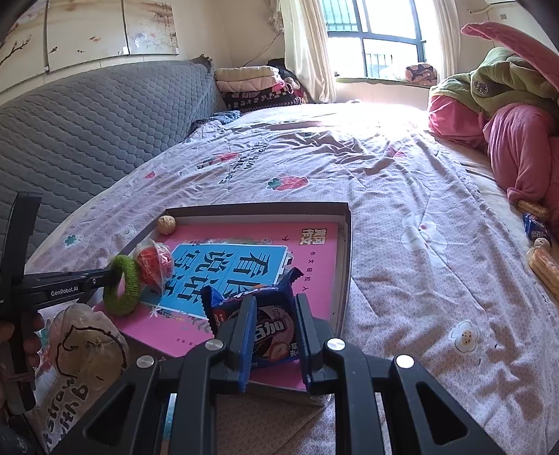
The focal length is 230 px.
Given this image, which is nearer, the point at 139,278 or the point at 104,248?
the point at 139,278

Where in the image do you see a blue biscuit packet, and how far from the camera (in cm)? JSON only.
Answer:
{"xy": [263, 317], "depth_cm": 13.6}

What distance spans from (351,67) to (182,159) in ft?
10.067

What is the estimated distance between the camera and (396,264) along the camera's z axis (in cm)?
21.9

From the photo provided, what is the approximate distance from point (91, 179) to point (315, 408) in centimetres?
96.0

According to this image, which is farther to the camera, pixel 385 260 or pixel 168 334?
pixel 385 260

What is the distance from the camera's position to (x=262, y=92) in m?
1.628

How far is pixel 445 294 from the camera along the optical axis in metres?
0.172

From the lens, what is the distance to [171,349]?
169 mm

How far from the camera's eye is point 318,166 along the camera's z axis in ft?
1.538

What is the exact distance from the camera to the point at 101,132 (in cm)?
67.0

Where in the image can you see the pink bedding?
[519,146]

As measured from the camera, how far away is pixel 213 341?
7.5cm

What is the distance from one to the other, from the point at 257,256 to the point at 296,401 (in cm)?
17.0

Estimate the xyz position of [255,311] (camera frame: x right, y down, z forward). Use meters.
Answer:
(-0.012, 0.041, 0.106)

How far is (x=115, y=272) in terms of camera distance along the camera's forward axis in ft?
0.693

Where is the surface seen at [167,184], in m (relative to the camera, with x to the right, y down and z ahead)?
(-0.282, -0.114, 0.522)

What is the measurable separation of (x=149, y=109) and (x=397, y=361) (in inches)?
51.32

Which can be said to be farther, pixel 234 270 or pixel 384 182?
pixel 384 182
